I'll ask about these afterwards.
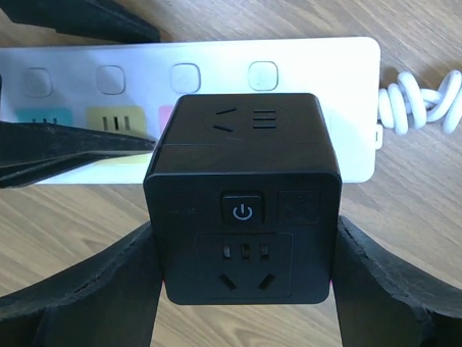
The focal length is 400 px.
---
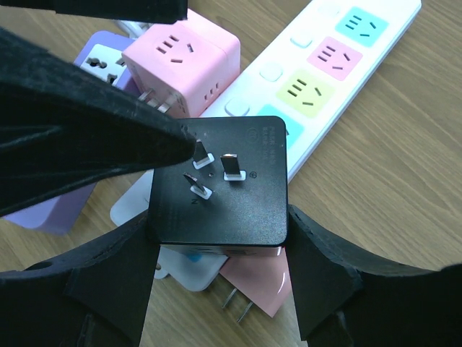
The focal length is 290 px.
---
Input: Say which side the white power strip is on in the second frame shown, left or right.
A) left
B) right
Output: B
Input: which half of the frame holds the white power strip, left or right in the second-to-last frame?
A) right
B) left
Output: B
